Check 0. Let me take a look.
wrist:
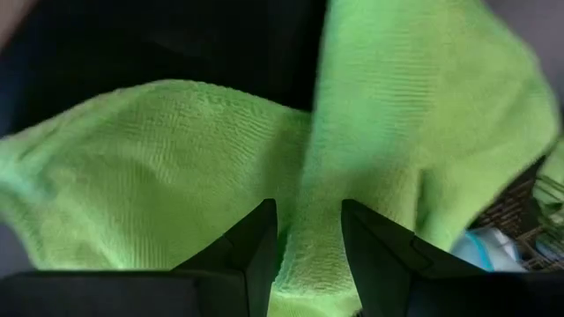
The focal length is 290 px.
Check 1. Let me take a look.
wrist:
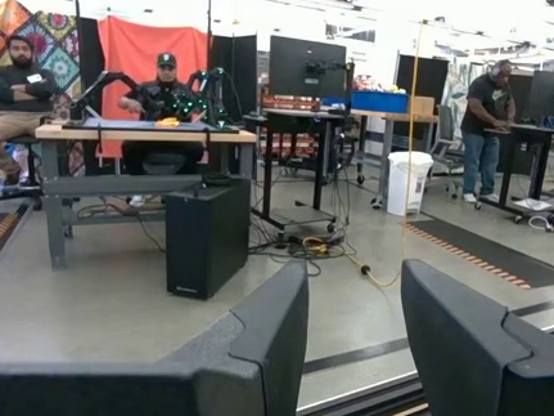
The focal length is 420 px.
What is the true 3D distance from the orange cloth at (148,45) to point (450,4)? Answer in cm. 326.9 cm
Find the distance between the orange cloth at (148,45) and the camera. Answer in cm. 332.0 cm
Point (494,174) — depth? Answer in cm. 377.0 cm
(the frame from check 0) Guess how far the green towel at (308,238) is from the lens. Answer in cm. 10.9 cm
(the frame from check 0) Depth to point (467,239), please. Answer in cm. 20.4 cm
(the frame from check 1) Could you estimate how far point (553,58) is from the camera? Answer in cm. 446.9 cm
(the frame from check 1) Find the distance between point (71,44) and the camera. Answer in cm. 337.9 cm
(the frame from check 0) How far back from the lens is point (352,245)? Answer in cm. 9.1 cm
